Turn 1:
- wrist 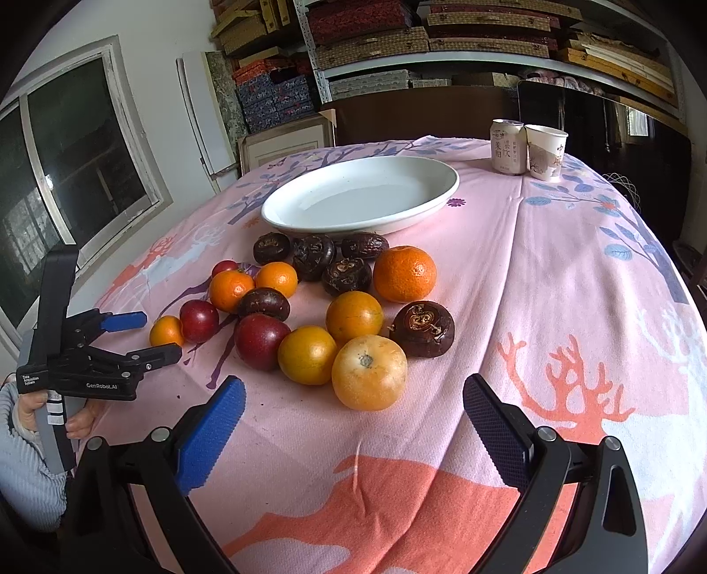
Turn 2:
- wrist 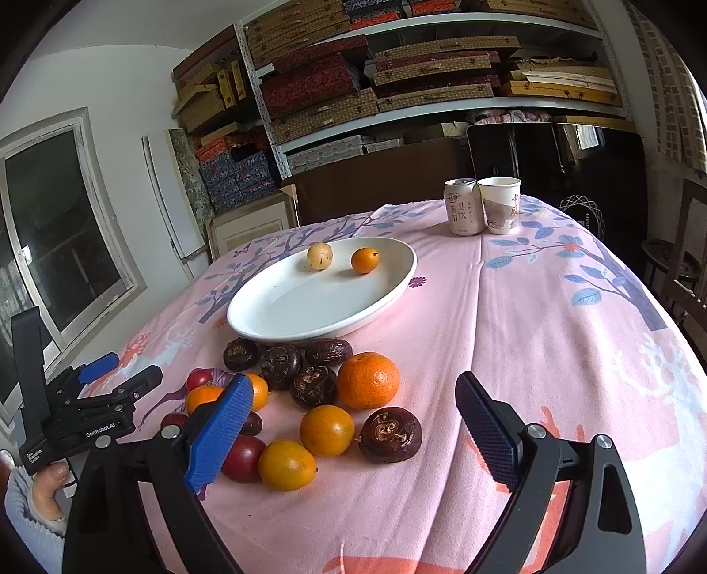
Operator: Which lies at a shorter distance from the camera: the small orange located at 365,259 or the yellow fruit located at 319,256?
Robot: The small orange is the nearer one.
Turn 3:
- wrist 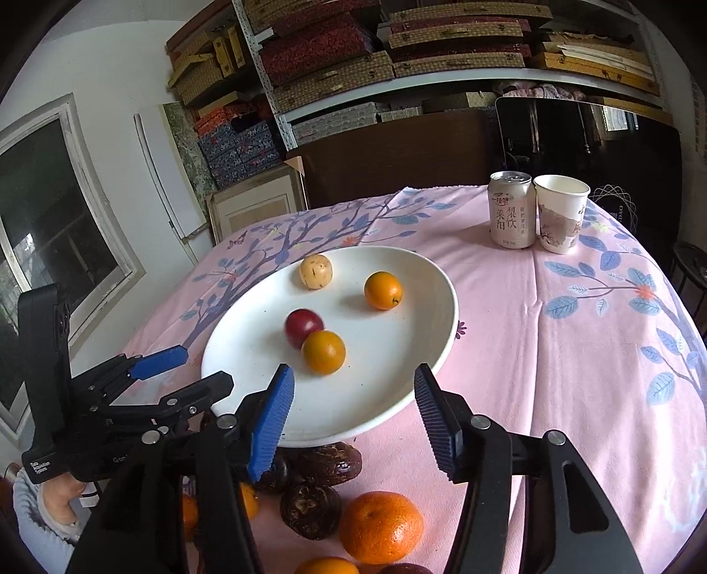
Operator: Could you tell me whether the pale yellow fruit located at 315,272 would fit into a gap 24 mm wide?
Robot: No
